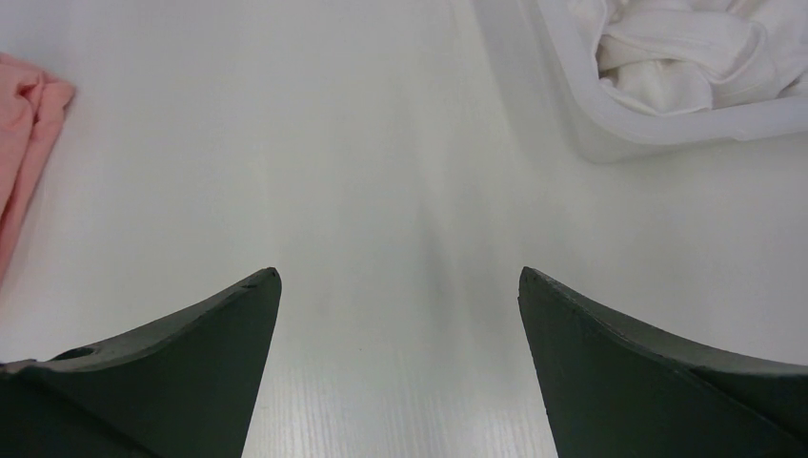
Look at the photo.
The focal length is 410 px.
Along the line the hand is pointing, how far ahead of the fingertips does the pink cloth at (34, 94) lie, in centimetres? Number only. 24
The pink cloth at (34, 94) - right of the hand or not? No
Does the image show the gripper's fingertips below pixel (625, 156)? Yes
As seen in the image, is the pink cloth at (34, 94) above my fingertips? Yes
